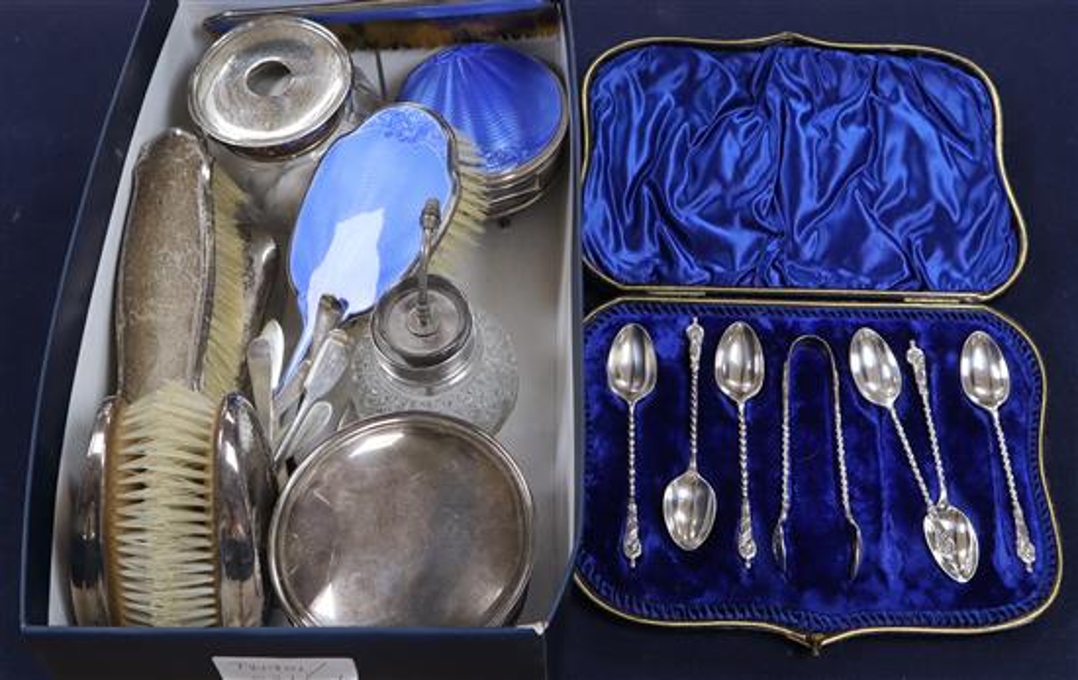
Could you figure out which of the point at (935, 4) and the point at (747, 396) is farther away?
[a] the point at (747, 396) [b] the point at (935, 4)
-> [b]
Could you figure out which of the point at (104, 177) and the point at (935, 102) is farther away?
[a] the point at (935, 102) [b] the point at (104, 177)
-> [a]
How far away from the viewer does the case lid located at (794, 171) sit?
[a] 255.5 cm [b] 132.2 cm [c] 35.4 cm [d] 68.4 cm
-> [d]
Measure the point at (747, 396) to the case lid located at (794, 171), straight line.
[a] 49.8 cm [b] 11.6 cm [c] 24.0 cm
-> [b]
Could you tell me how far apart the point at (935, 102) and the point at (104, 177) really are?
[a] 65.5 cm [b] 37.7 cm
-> [b]
